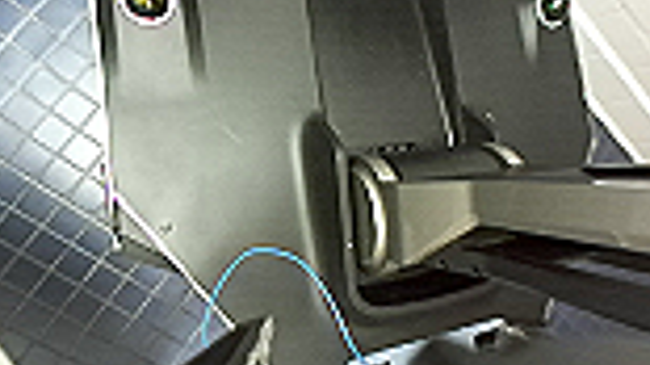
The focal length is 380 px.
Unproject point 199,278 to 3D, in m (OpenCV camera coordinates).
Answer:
(-0.124, 0.095, 0.363)

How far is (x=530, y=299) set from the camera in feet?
1.615

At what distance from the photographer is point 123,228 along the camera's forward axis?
0.357 metres

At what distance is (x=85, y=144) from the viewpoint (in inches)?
23.99

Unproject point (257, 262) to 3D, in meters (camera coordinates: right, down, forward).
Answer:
(-0.069, 0.082, 0.382)

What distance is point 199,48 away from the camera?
392 mm

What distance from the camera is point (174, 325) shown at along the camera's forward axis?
66.1 centimetres

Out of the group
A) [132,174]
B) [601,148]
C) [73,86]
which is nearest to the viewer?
[132,174]

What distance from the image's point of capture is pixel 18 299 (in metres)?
0.577

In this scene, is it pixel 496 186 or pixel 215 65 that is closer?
pixel 496 186

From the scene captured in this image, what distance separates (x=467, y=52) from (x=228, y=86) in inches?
12.44

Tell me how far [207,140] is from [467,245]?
26.3 cm

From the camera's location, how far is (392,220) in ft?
1.097

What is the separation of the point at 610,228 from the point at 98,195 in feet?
2.205

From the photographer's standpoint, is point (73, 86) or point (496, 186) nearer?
point (496, 186)

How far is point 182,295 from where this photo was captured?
0.666m

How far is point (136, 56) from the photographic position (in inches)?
14.48

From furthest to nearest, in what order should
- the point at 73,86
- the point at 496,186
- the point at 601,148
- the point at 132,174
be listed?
the point at 601,148, the point at 73,86, the point at 132,174, the point at 496,186

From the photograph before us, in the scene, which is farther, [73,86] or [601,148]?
[601,148]

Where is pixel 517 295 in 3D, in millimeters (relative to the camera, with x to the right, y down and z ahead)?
(246, 145, 486)

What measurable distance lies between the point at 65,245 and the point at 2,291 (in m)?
0.112

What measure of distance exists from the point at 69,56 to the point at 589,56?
1056 mm

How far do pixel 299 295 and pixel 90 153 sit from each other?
0.458m
